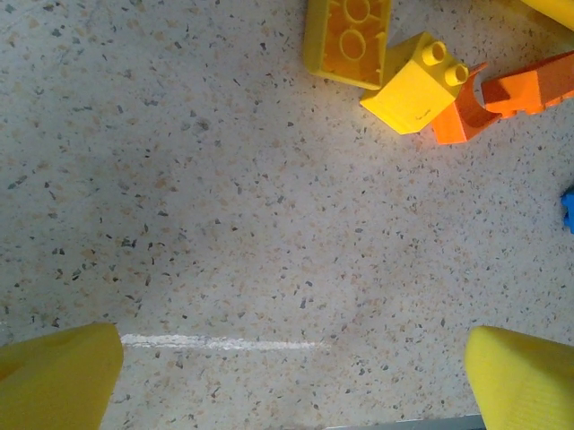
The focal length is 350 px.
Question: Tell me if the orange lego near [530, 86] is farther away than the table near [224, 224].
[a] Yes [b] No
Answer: a

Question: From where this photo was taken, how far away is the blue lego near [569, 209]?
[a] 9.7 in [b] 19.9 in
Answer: a

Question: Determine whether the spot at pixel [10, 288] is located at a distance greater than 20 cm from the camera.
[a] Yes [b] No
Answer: b

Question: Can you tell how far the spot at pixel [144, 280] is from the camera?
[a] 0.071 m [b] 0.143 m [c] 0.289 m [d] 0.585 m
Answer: b

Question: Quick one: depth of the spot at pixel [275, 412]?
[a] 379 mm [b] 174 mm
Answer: b

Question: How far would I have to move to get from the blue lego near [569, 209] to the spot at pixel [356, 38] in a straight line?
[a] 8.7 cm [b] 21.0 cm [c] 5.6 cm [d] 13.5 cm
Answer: b

